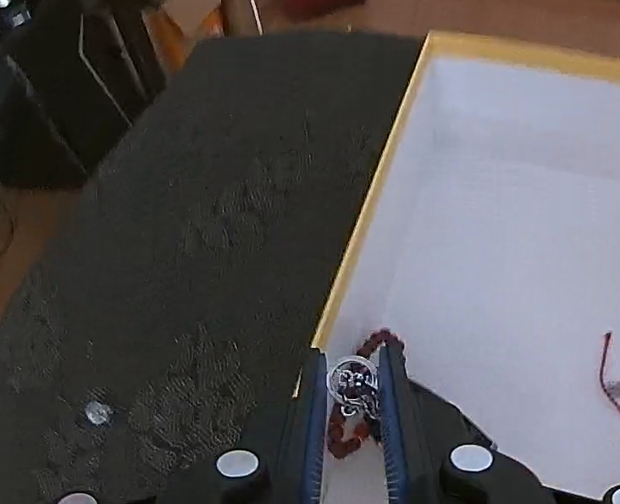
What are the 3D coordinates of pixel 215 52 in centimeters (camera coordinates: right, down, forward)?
(-10.4, -21.2, 52.3)

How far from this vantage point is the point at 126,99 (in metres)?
1.073

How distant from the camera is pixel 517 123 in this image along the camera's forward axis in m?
0.333

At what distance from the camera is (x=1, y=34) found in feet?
2.474

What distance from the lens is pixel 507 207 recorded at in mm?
345

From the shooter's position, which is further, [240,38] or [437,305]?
[240,38]

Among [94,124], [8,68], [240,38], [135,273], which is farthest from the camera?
[94,124]

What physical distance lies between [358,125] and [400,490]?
376 millimetres

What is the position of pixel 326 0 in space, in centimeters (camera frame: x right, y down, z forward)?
(3.8, -69.4, 131.8)

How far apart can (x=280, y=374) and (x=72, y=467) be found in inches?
6.03

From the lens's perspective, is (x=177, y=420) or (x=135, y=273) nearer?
(x=177, y=420)

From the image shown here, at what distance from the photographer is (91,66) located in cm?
94.7

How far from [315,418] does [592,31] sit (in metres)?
1.439

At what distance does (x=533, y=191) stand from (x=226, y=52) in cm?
34.6

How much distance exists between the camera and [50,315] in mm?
362

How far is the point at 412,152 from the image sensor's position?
30.9 centimetres

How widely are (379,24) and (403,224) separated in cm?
112.9

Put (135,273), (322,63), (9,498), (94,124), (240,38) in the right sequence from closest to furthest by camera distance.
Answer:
(9,498) < (135,273) < (322,63) < (240,38) < (94,124)

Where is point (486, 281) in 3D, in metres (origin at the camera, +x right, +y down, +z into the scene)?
(0.112, 0.019, 0.317)

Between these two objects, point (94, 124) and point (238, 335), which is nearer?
point (238, 335)

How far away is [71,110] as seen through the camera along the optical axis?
3.049 feet

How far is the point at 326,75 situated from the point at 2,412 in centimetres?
40.2

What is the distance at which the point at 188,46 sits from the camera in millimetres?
1071
